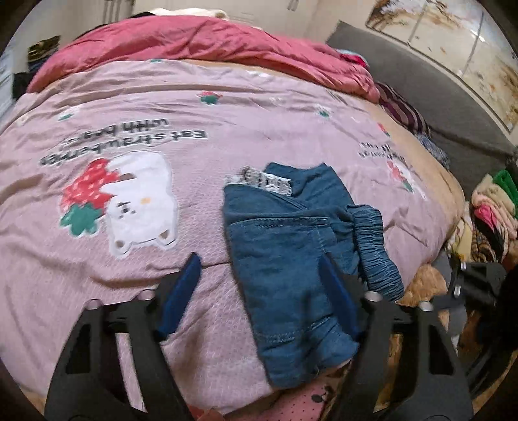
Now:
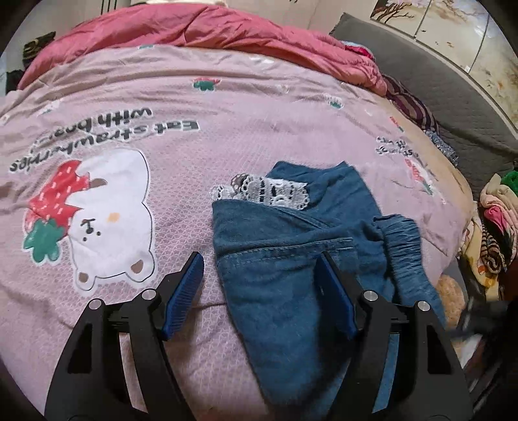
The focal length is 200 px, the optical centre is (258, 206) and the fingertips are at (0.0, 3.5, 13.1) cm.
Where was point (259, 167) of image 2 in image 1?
[256, 166]
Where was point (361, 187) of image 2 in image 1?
[335, 183]
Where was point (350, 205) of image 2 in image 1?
[325, 197]
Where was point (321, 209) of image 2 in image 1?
[302, 198]
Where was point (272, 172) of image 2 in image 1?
[265, 170]
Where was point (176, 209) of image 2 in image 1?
[194, 195]
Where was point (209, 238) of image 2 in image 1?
[219, 215]
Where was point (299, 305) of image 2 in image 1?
[284, 260]
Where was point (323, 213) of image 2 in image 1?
[303, 201]
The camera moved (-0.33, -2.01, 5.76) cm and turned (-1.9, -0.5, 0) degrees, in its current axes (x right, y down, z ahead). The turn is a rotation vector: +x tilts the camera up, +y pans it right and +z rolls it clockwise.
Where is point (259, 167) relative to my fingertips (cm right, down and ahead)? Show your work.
Match in image 1: (256, 166)
Lens distortion: small
Without the rotation = (256, 166) rotated by (1.9, 0.5, 0) degrees = (258, 159)
Parallax in y = 159 − 167 = -8 px, too small to triangulate
Depth by eye ≈ 20.6 cm
Right of the camera = (x − centre x) × depth / focal length = (259 − 258) × 20.6 / 200 = 0.1 cm
Down from the camera = (y − centre y) × depth / focal length = (167 − 206) × 20.6 / 200 = -4.0 cm
Offset = (right, down, depth) − fingertips = (0.1, -4.0, 20.6) − (0.0, 3.5, 13.1) = (0.1, -7.5, 7.5) cm
Between the fingers? no
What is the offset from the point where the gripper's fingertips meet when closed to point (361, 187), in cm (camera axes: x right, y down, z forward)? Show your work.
Match in image 1: (335, 183)
Lens distortion: too large to triangulate
Depth by eye ≈ 19.8 cm
Right of the camera ≈ 11.3 cm
Down from the camera ≈ -2.1 cm
Offset = (right, down, depth) − fingertips = (11.3, -2.1, 19.8) − (0.0, 3.5, 13.1) = (11.3, -5.6, 6.7) cm
Between the fingers? no
